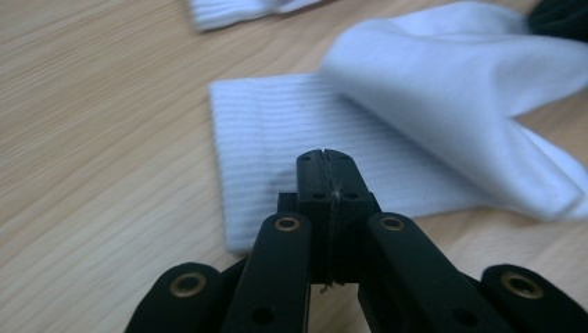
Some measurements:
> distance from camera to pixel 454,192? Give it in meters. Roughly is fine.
0.10 m
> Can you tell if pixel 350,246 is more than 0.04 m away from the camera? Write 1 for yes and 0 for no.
1
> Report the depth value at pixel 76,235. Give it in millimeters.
110 mm
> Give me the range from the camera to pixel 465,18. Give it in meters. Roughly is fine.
0.14 m
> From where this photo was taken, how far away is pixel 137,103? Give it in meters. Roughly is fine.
0.14 m
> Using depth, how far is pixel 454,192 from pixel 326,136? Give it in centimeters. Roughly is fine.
5 cm
